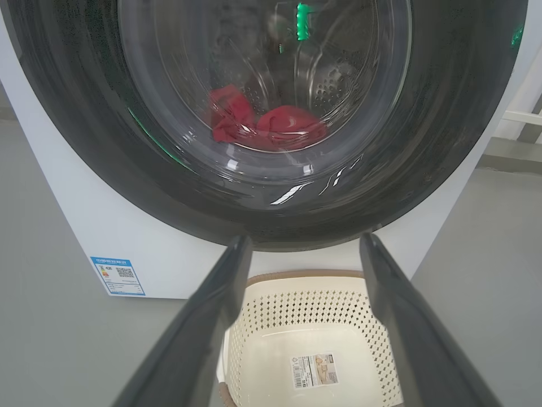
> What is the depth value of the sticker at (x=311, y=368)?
48.7 cm
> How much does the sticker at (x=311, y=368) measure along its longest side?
7.8 cm
